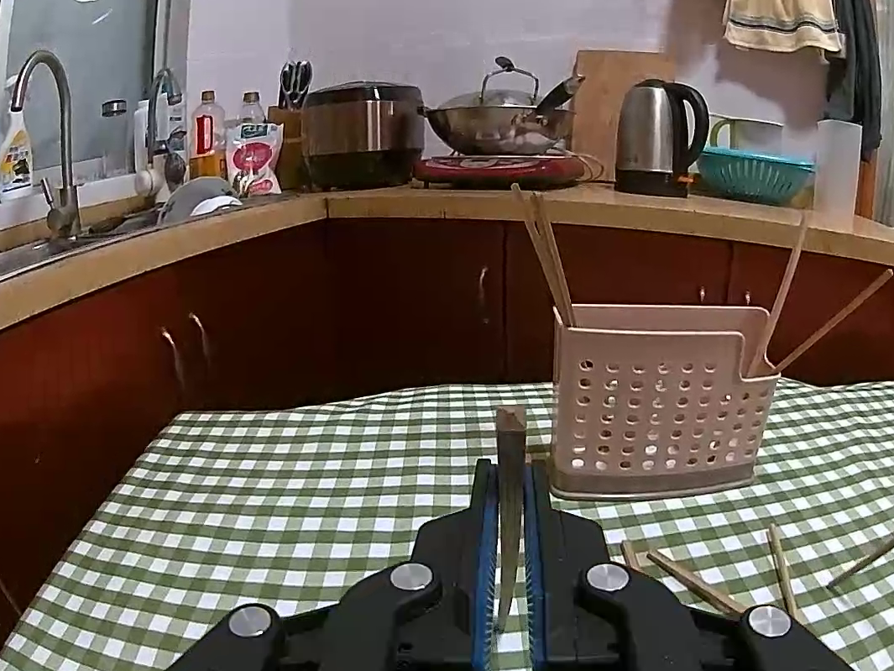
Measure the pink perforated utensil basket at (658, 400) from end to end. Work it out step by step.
Real size ≈ 15.8 cm
Opposite edges: (664, 496), (666, 306)
Apparent size = sqrt((666 - 664)^2 + (496 - 306)^2) = 190 px
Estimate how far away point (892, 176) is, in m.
1.247
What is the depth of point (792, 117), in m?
1.095
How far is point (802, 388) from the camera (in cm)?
59.2
